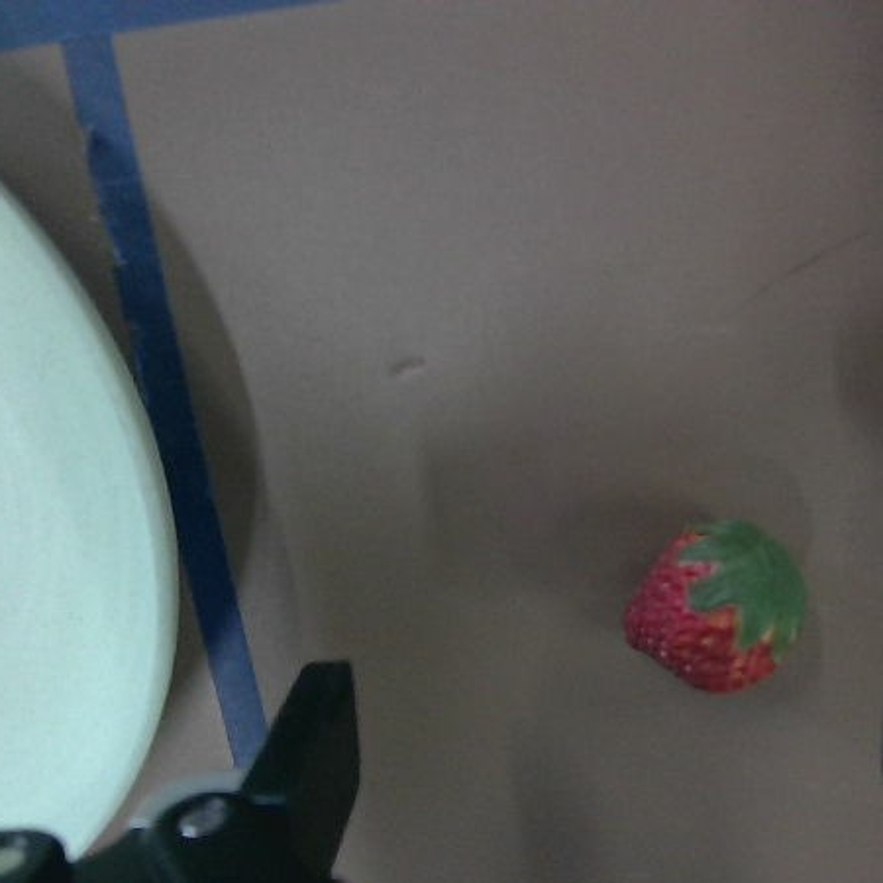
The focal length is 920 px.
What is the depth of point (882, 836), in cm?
20.8
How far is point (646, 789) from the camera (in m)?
0.207
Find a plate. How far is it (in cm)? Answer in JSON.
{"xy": [42, 550], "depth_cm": 18.7}
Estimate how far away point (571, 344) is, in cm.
17.8
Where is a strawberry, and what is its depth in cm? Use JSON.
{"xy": [715, 609], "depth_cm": 17.0}
